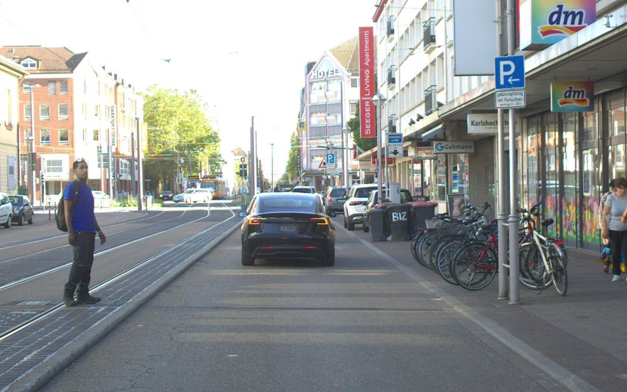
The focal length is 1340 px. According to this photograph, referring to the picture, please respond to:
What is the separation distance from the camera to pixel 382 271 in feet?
83.2

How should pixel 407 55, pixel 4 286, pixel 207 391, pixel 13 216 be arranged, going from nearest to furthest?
1. pixel 207 391
2. pixel 4 286
3. pixel 13 216
4. pixel 407 55

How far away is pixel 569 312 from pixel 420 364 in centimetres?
474

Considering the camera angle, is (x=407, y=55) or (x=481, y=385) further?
(x=407, y=55)

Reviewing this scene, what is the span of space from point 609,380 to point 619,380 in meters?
0.08

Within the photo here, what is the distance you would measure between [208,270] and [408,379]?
1457 cm

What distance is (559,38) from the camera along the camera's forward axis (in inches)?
971

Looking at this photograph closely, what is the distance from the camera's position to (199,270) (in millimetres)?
25255

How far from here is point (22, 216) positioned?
6023 centimetres

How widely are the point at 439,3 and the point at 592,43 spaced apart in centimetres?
3873

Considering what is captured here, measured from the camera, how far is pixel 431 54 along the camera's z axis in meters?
62.8

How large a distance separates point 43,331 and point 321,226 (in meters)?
11.7

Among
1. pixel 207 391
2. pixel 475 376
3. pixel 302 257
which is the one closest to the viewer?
pixel 207 391

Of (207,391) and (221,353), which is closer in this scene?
(207,391)

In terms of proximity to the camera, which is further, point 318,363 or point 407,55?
point 407,55

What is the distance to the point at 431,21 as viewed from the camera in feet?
212

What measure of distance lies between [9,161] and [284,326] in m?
64.0

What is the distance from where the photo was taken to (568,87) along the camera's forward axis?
25276 mm

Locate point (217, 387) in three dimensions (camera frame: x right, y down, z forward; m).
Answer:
(-0.76, 1.50, 10.53)

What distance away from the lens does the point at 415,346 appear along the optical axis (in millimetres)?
13534

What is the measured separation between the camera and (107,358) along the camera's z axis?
476 inches

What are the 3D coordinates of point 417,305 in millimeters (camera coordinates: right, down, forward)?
(1406, 1469, 17967)

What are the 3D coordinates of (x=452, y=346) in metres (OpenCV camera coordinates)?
(1.41, 1.51, 13.49)
